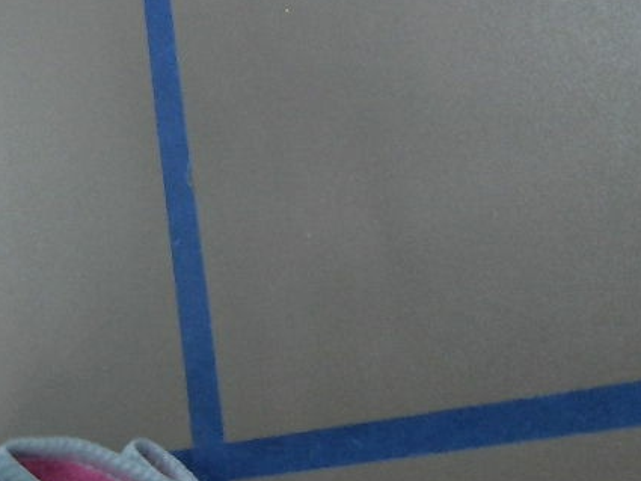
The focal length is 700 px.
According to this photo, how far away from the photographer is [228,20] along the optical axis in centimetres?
22.5

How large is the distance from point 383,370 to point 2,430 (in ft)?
0.407

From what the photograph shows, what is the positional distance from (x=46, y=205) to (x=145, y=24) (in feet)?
0.231

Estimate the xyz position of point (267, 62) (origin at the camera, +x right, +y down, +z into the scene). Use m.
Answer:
(-0.017, -0.056, 0.217)

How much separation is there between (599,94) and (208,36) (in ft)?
0.394

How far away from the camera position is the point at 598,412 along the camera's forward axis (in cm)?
17.0

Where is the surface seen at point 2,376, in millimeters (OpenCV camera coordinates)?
(-103, 44, 221)

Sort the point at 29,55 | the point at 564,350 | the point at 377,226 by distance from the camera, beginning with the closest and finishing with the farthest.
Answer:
1. the point at 564,350
2. the point at 377,226
3. the point at 29,55

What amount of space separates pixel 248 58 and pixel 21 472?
0.450 ft

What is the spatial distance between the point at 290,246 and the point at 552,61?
88 mm

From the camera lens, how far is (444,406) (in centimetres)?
18.0

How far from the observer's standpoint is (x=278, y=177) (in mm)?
208

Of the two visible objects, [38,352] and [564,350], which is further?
[38,352]

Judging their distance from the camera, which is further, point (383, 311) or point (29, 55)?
point (29, 55)

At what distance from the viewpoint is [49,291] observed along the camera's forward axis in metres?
0.223

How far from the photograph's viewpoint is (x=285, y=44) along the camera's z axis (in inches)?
8.53

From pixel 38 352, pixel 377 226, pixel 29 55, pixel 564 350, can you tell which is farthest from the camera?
pixel 29 55

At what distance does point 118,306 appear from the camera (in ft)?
0.702

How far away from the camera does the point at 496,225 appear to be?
186mm

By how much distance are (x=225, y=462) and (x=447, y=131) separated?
0.111m

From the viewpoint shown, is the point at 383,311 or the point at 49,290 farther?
the point at 49,290

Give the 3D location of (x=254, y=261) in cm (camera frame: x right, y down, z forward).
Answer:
(-2.0, 0.6, 20.4)

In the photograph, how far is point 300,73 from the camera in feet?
0.699
